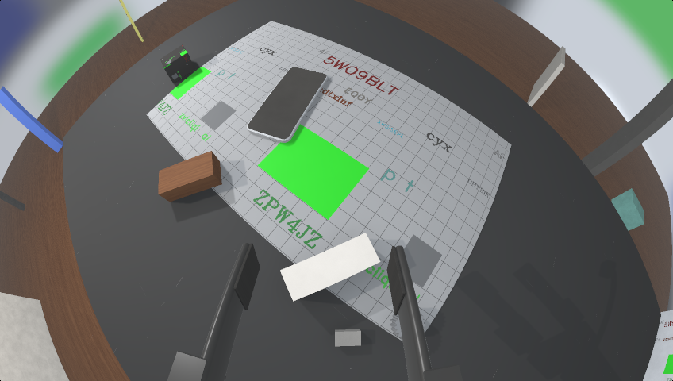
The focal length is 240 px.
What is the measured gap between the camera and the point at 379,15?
51.6 cm

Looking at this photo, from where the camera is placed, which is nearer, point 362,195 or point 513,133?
point 362,195

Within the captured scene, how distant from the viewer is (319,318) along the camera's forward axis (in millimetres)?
256

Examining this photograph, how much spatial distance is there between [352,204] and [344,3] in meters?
0.60

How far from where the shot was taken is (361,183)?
12.71 inches

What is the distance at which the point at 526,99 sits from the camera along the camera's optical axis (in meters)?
1.49

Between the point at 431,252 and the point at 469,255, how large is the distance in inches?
2.33

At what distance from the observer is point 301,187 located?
1.047 feet

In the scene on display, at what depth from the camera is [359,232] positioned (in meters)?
0.30

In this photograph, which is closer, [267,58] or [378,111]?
[378,111]

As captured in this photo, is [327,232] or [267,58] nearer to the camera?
[327,232]

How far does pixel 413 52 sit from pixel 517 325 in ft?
1.80

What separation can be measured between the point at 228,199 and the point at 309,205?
115 millimetres

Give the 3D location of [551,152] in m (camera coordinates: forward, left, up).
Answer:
(0.362, -0.458, 0.080)

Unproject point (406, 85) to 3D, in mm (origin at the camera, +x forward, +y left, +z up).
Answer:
(401, -129, 194)

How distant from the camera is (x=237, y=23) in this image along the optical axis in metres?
0.50

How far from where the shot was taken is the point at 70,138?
0.37 m
